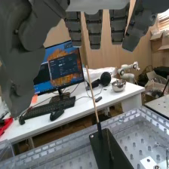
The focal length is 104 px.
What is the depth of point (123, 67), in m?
2.578
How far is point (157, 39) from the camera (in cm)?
277.5
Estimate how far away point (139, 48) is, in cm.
289.2
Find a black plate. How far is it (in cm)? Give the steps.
Position in the image: (111, 151)
Edge pixels: (95, 161), (119, 147)
Span in the image = √((119 − 95)² + (161 − 147)²) = 28 px
Physical span ≈ 6.9 cm
Distance = focal length × physical span ÷ span in the image = 104 × 6.9 ÷ 28 = 25.6 cm
